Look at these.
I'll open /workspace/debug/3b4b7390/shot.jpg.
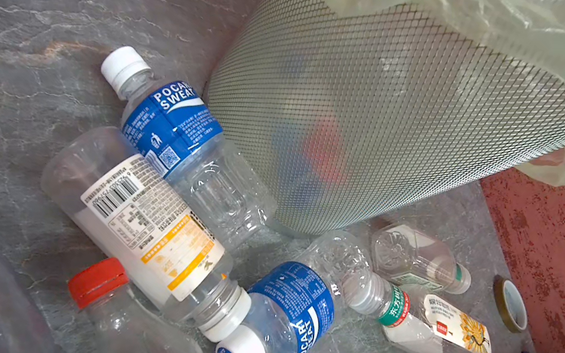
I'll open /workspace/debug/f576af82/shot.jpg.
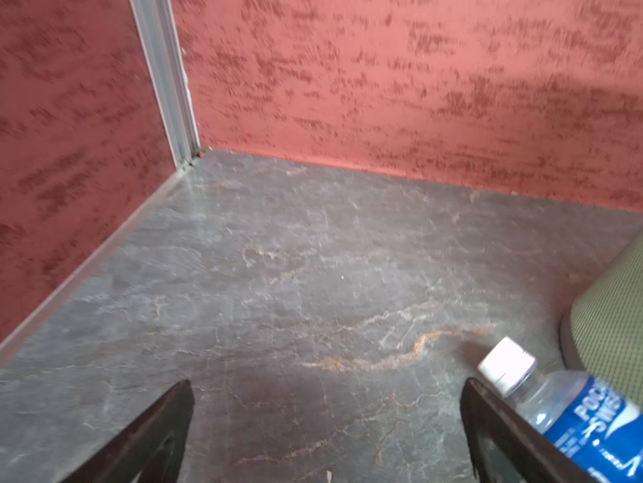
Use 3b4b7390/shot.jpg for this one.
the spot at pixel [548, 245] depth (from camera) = 70.5 centimeters
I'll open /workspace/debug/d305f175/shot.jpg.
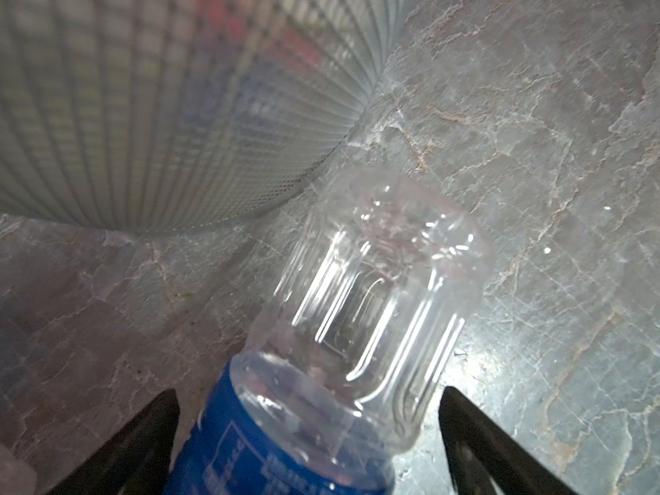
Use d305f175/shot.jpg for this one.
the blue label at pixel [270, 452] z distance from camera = 6.5 centimeters
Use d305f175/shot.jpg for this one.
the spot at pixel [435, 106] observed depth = 14.9 centimeters
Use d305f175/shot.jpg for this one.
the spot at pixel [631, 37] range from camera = 16.3 centimeters
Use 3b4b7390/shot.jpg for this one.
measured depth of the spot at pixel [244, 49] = 29.4 centimeters
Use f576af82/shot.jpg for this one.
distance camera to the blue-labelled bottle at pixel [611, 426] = 13.8 centimeters
